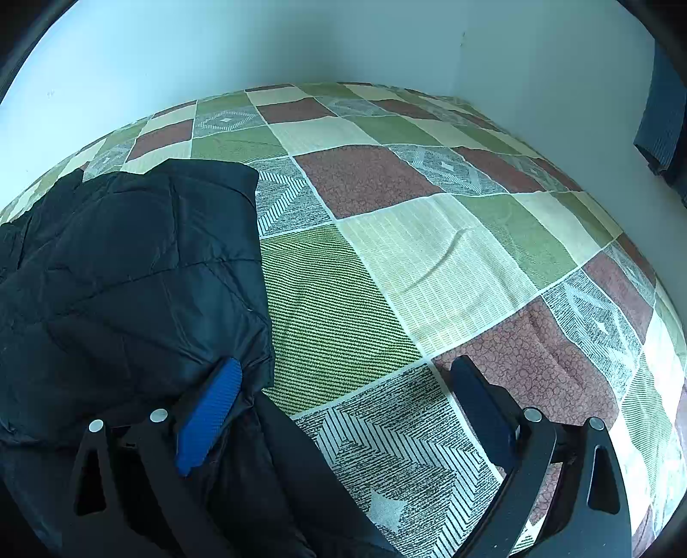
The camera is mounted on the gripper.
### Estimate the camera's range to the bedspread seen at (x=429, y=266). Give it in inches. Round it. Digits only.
6

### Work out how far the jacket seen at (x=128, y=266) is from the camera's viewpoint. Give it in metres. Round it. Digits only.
0.10

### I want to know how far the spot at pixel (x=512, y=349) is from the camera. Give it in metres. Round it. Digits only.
0.13

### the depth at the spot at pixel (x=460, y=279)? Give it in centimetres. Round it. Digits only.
15

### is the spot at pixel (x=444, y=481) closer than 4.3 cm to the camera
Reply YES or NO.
NO

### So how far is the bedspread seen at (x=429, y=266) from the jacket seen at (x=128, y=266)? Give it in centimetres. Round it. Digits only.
17

